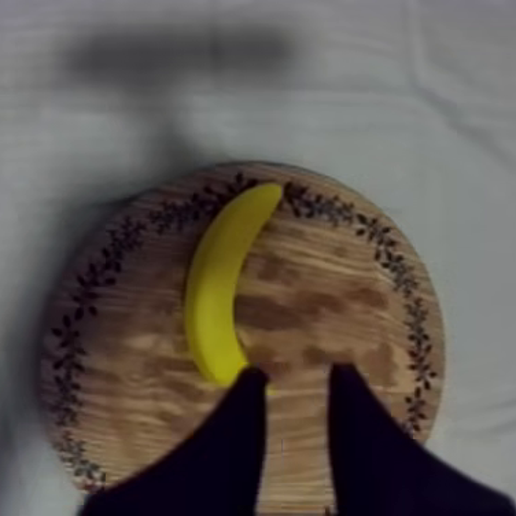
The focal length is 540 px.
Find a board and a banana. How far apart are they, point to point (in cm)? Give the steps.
Board: pixel (323, 295), depth ≈ 38.8 cm
Banana: pixel (217, 280), depth ≈ 32.8 cm
Gap across the image ≈ 6.7 cm
Depth gap = 38.8 − 32.8 = 6.0 cm
Distance = √(gap across the image² + depth gap²) = √(6.7² + 6.0²) = 9.0 cm
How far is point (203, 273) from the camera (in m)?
0.326
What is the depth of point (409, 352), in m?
0.410
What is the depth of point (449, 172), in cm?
42.1
